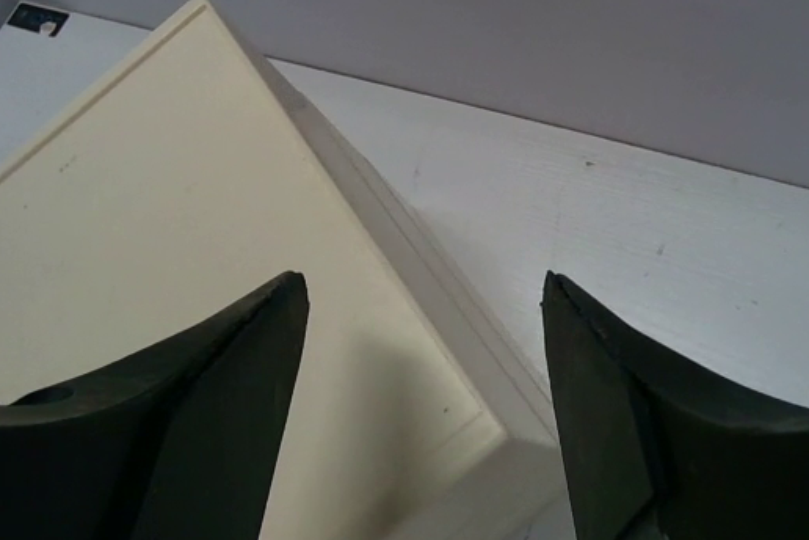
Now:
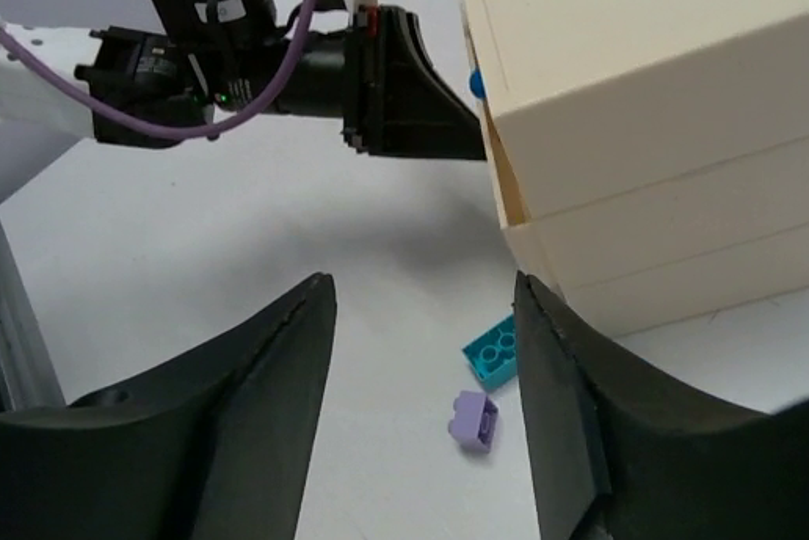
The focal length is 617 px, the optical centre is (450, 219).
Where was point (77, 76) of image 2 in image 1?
out of view
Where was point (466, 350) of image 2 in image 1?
out of view
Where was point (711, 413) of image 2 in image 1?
on the gripper
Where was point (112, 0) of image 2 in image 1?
out of view
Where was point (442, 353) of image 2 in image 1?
out of view
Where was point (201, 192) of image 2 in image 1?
out of view
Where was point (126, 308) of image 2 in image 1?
out of view
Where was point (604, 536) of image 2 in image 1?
on the gripper
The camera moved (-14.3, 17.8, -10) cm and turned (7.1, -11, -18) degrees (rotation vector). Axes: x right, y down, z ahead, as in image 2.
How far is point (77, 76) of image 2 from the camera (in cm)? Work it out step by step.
In image 1: out of view, so can't triangulate
Depth by eye ≈ 40.0 cm
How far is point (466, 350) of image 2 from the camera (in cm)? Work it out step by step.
In image 1: out of view, so can't triangulate
Depth by eye ≈ 45.4 cm
